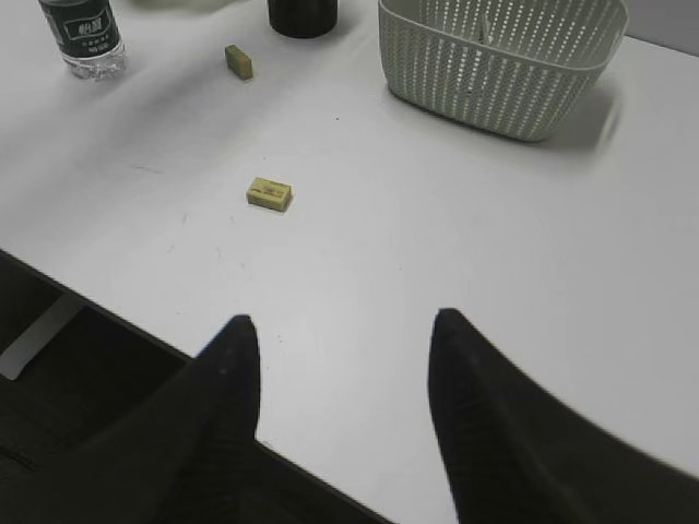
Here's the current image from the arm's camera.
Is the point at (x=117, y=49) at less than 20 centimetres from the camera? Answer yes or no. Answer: No
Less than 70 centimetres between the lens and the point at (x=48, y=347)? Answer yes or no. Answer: No
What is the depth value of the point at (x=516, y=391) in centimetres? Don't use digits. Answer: Nine centimetres
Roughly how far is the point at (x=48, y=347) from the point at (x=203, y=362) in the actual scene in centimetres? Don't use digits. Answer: One hundred nineteen centimetres
